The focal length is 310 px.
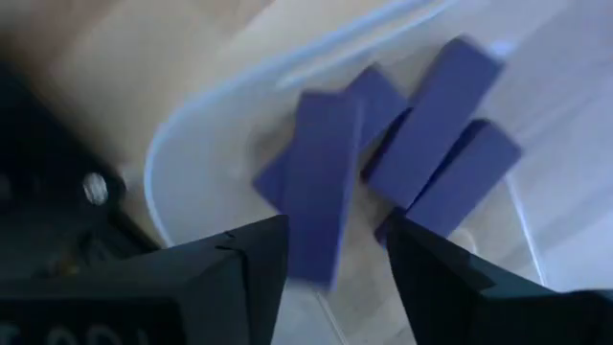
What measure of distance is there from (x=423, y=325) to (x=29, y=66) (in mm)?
195

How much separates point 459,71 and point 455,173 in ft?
0.139

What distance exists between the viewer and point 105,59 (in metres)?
0.145

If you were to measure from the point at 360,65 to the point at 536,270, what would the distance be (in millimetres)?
157

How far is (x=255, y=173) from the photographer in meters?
0.160

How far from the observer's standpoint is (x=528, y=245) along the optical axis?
17.6cm

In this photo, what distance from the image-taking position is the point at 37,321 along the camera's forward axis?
36mm

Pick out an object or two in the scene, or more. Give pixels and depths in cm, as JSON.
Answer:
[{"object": "dark blue-purple blocks", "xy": [420, 134], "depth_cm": 13.1}]

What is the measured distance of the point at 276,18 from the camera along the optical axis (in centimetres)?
14.4

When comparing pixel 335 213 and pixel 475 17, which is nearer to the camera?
pixel 335 213

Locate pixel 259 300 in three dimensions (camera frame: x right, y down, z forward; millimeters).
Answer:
(-11, 27, 67)

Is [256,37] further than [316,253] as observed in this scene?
Yes

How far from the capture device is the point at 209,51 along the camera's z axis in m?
0.146

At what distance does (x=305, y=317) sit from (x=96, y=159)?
135 millimetres

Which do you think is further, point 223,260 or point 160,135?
point 160,135

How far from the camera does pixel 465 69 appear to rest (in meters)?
0.126

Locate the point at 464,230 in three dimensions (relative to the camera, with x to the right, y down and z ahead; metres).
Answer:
(0.086, 0.031, 0.171)

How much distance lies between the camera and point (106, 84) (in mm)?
148
